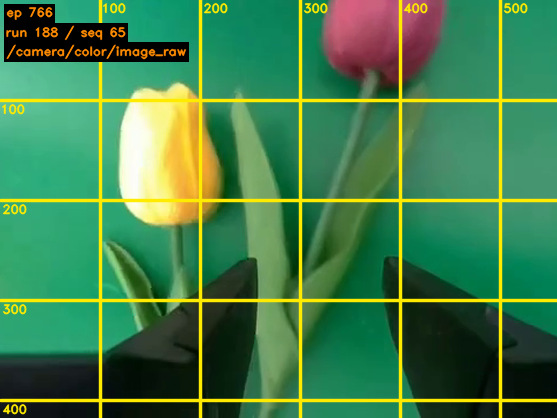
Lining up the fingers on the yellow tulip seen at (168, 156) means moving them 2 in left and 1 in up.
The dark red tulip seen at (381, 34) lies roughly 3 in from the fingertips.
